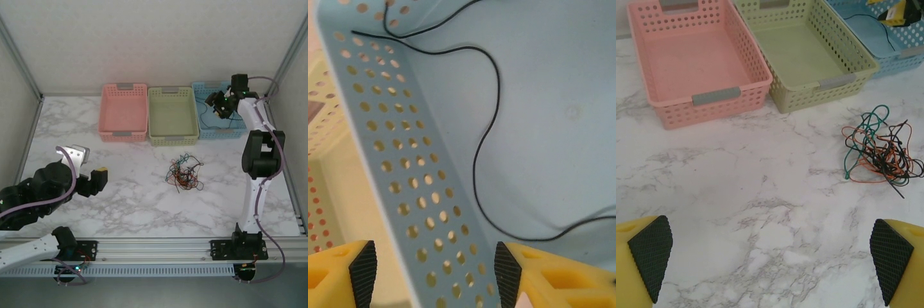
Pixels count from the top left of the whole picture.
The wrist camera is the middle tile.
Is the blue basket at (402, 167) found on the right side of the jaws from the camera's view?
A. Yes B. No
B
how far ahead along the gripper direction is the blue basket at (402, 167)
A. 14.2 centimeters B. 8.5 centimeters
B
